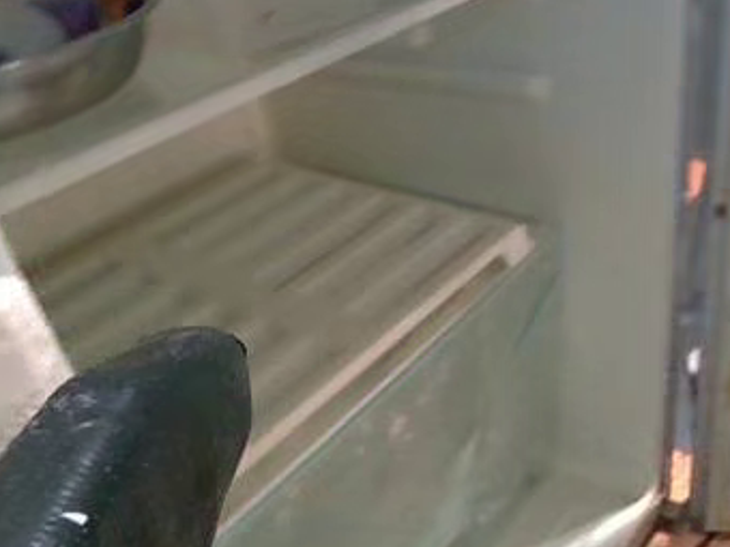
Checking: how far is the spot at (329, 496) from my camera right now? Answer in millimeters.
471 millimeters or so.

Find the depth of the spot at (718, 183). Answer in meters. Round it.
Close to 0.51 meters.

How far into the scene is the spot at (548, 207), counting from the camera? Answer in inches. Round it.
23 inches, roughly.

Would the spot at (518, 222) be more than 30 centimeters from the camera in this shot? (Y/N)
Y

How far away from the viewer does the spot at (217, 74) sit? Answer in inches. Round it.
Its depth is about 16 inches.

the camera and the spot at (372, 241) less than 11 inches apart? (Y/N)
N

